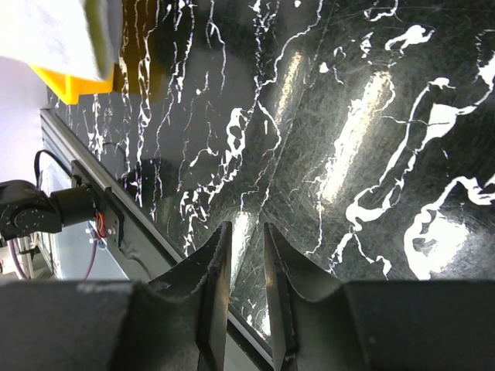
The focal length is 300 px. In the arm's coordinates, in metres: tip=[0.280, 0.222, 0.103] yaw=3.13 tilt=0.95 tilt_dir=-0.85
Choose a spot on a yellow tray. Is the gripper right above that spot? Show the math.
Yellow tray: at (67, 86)
Where the gripper would land: (337, 194)
Gap right in the picture ≈ -0.324 m
Gap up in the picture ≈ 0.094 m
Picture right, in the arm's axes = (cos(yaw), sin(yaw)) = (cos(3.13), sin(3.13)) = (-1.000, 0.012)
Picture up, in the arm's axes = (-sin(yaw), cos(yaw)) = (-0.012, -1.000)
Move = gap right × picture right + gap up × picture up = -0.324 × (-1.000, 0.012) + 0.094 × (-0.012, -1.000) = (0.323, -0.098) m
New position = tip + move = (0.280, 0.222) + (0.323, -0.098) = (0.603, 0.124) m
Distance to move = √(0.323² + (-0.098)²) = 0.338 m
Lined up (within 0.02 m)? 0.338 ≥ 0.02, so no
